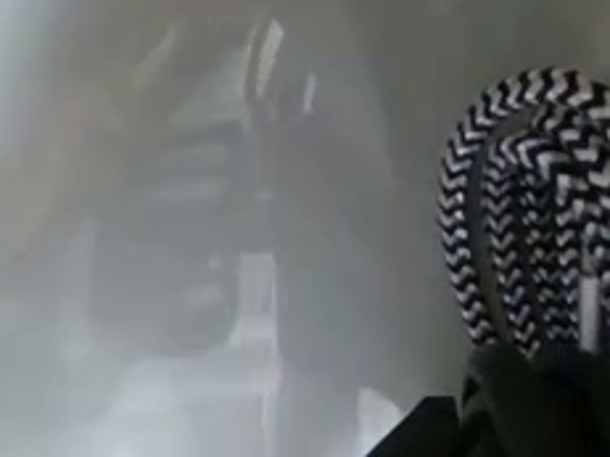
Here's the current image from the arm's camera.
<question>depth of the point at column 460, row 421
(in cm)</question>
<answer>9.4 centimeters</answer>
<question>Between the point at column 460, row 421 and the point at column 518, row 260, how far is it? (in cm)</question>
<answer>2.1 centimeters</answer>
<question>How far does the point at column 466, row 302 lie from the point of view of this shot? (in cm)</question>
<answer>10.6 centimeters</answer>
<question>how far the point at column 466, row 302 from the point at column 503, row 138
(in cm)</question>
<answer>2.2 centimeters</answer>
